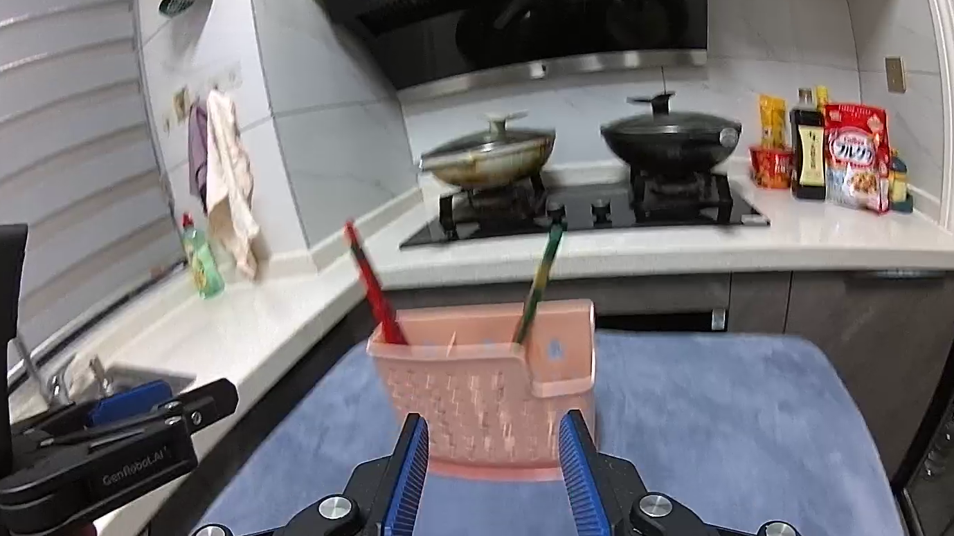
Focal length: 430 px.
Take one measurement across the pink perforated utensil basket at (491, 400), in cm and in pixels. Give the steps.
Physical size ≈ 16.5 cm
Opposite edges: (478, 305), (488, 479)
Size in the image = √((488 − 478)² + (479 − 305)²) = 174 px
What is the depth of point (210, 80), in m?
0.701
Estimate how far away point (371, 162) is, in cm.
107.5
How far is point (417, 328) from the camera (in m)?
0.399
